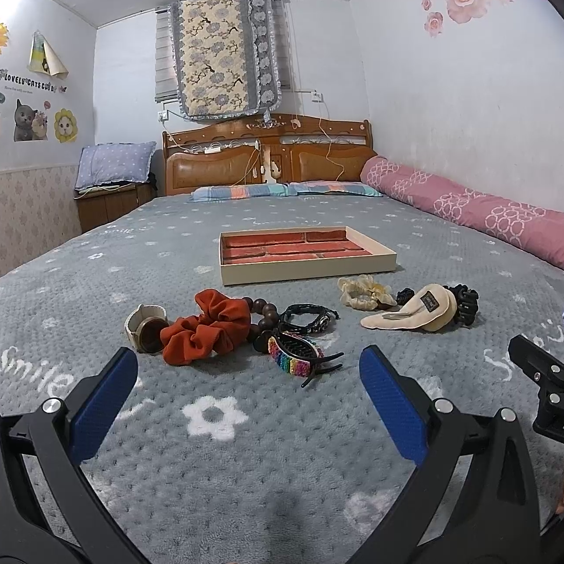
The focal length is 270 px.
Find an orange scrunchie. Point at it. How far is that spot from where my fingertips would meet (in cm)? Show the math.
Where the fingertips would meet: pixel (246, 344), depth ≈ 13.1 cm
Orange scrunchie: pixel (221, 327), depth ≈ 26.5 cm
Forward = object depth − fingertip depth = 26.5 − 13.1 = 13.4 cm
Right of the fingertips ≈ -2.5 cm
Down from the fingertips ≈ 1.9 cm
Distance = √(forward² + right² + down²) = √(13.4² + (-2.5)² + 1.9²) = 13.8 cm
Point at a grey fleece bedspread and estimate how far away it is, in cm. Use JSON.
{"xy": [221, 462], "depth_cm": 15.6}
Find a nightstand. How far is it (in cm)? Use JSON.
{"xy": [99, 207], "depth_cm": 189.4}
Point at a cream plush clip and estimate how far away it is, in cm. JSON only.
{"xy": [430, 309], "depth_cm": 27.4}
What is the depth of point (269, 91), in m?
1.78
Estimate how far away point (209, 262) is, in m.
0.56
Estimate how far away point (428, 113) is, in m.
1.15
